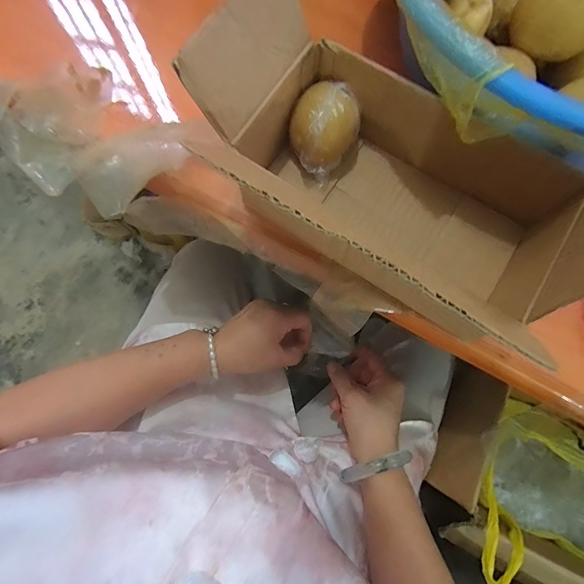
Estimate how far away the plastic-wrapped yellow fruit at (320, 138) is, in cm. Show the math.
Endpoints: (322, 80), (322, 183)
Actual size ≈ 8.1 cm
Size in pixels = 183 − 80 = 103 px
Focal length ≈ 350 px
Distance from the camera = focal length × actual size / size in pixels = 350 × 8.1 / 103 = 27.5 cm
